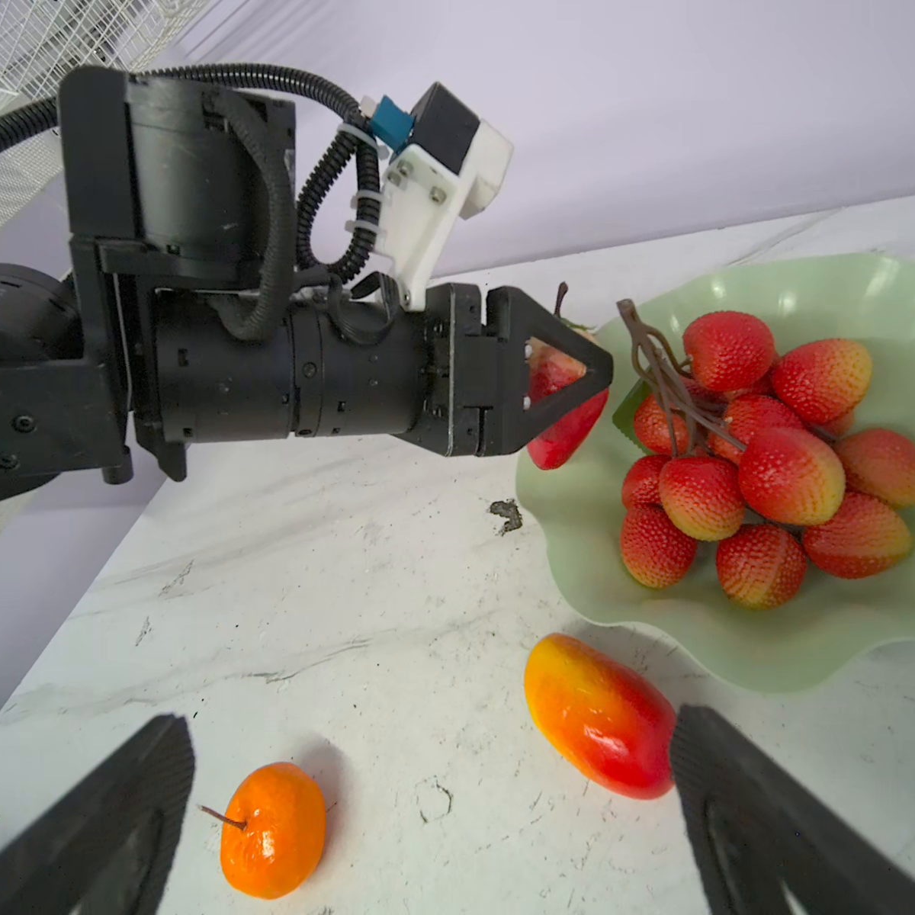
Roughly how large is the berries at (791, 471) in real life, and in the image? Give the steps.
Real span ≈ 3.8 cm
Opposite edges: (791, 427), (791, 524)
Apparent span = 524 - 427 = 97 px
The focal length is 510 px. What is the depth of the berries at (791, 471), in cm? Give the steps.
Distance = focal length * real span / apparent span = 510 * 3.8 / 97 = 20.0 cm
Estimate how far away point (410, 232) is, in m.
0.202
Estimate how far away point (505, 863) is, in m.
0.249
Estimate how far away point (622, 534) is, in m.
0.277
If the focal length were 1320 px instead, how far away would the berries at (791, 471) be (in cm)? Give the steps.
Distance = focal length * real span / apparent span = 1320 * 3.8 / 97 = 51.7 cm
